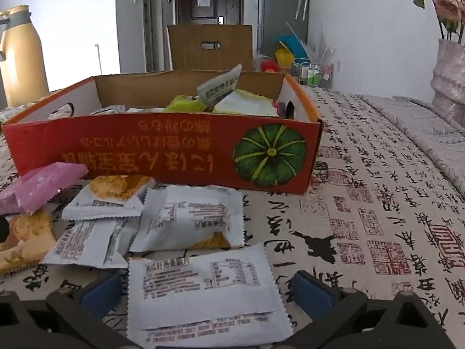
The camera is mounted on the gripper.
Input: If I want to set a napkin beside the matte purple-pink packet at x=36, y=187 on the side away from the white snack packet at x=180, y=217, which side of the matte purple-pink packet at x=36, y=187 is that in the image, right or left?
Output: left
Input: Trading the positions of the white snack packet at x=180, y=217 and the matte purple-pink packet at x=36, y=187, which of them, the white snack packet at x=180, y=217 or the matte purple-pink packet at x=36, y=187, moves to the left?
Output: the white snack packet
